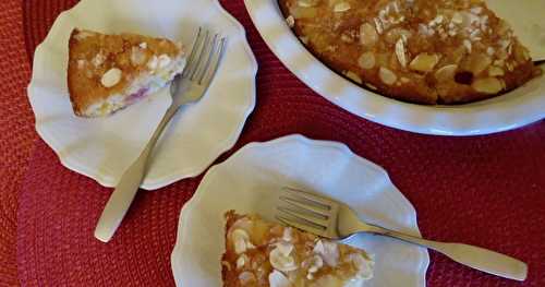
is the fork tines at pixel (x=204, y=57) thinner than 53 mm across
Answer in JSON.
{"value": true}
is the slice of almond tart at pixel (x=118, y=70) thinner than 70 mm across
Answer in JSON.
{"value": true}
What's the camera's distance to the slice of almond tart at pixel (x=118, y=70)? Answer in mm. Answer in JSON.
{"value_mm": 642}
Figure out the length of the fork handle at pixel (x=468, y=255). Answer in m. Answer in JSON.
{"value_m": 0.103}
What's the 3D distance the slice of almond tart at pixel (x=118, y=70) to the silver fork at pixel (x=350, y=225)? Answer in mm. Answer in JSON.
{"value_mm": 201}
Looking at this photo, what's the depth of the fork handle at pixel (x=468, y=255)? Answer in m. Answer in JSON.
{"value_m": 0.579}
